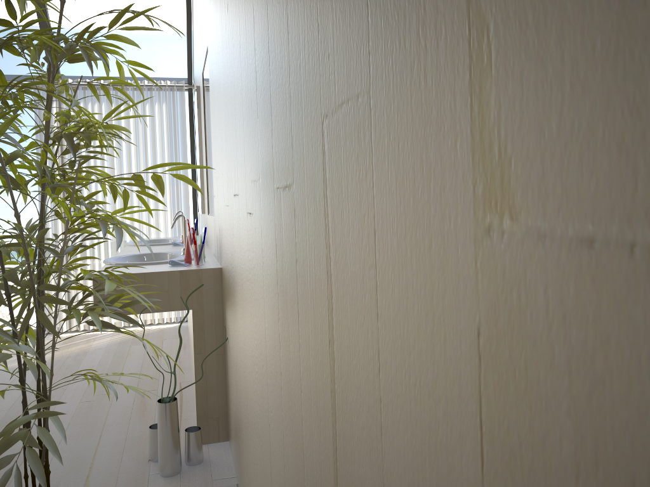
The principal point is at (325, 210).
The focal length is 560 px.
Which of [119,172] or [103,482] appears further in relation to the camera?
[119,172]

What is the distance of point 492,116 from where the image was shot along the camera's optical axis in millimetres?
321

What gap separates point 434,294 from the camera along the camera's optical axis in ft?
1.33

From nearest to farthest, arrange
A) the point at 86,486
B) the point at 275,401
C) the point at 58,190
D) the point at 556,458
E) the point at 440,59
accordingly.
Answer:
the point at 556,458 < the point at 440,59 < the point at 275,401 < the point at 58,190 < the point at 86,486

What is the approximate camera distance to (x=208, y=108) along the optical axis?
9.90 ft

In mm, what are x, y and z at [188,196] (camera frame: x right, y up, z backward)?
(-1177, 111, -4835)

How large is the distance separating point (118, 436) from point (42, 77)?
1818 mm

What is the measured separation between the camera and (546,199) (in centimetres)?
28

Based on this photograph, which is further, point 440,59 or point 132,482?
point 132,482

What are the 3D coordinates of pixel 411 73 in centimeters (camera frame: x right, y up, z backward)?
(7, 10, -43)

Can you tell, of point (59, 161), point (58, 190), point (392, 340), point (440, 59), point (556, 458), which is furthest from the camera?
point (59, 161)

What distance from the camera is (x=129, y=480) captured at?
2173 mm

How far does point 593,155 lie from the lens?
0.80ft

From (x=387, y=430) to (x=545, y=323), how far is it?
0.28 m

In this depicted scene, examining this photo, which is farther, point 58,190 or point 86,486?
point 86,486

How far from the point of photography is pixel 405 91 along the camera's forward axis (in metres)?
0.44

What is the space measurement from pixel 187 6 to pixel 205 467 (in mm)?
3467

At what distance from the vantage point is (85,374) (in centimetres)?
140

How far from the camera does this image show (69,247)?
1222 millimetres

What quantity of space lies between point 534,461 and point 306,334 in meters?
0.55

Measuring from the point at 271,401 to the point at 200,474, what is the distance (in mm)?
1239

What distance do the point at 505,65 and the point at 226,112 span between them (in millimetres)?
1701

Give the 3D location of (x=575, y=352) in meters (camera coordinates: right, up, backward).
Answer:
(0.12, -0.07, -0.26)
